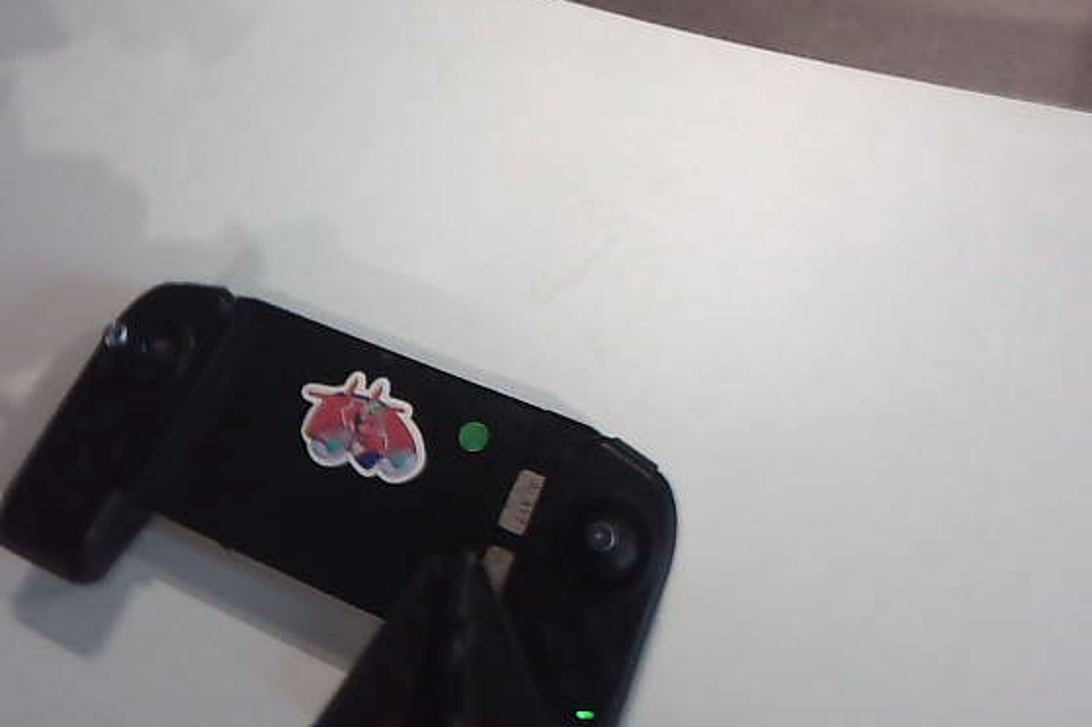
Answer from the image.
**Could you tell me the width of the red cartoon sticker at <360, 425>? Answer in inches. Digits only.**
1.6

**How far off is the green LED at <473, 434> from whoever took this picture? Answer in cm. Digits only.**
29.8

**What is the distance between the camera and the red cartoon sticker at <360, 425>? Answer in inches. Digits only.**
11.9

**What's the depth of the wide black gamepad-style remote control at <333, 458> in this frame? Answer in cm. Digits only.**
29.8

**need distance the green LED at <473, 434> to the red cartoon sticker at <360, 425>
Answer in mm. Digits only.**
39

